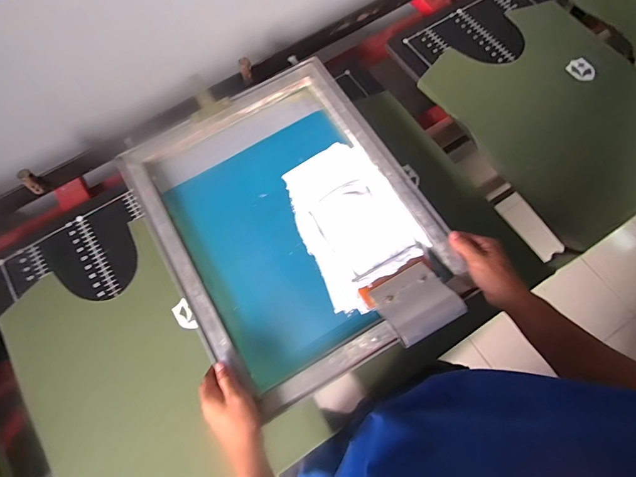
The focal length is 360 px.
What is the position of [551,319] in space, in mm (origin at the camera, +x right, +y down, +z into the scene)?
(306, 107, 507)

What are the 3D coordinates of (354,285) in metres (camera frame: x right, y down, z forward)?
(0.056, 0.076, 0.584)

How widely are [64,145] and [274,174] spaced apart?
1.618ft

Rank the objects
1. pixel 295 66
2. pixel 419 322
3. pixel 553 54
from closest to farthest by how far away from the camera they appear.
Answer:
pixel 419 322 → pixel 295 66 → pixel 553 54

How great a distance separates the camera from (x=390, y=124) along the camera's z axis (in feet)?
2.543

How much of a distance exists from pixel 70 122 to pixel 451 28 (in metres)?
0.865

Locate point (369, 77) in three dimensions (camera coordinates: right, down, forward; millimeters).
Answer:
(111, -356, 812)

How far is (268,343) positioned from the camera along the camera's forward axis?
55.6cm

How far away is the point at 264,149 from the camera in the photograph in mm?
679

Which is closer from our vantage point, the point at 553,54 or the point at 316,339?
the point at 316,339

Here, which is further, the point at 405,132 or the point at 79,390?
the point at 405,132

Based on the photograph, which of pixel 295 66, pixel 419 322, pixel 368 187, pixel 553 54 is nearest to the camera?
pixel 419 322

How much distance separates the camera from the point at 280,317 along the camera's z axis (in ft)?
1.885

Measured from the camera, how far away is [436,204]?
0.796 metres

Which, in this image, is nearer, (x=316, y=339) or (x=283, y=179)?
(x=316, y=339)

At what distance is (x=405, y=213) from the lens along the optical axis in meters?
0.618

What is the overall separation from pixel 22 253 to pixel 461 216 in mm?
860

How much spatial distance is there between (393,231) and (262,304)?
0.249 meters

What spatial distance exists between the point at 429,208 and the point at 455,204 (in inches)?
7.66

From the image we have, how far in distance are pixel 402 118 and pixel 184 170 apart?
17.59 inches

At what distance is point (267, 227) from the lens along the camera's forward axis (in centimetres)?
61.9

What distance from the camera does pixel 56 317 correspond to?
60.2 centimetres

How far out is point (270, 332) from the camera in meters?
0.564
